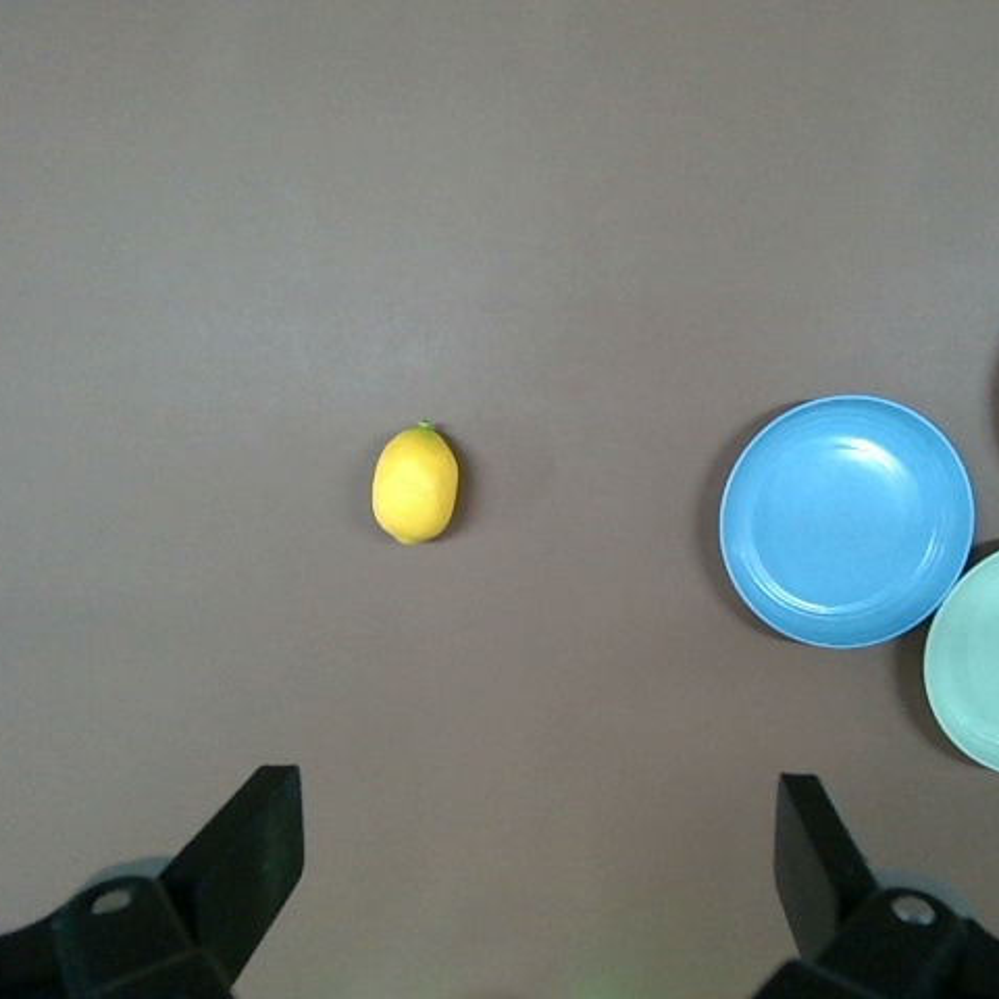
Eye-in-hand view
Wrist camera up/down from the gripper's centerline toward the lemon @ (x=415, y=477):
Up
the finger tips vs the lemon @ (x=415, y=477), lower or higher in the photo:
Lower
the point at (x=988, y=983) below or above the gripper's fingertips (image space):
Below
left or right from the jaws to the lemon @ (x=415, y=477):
Left
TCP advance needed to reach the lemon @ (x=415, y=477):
42.7 centimeters
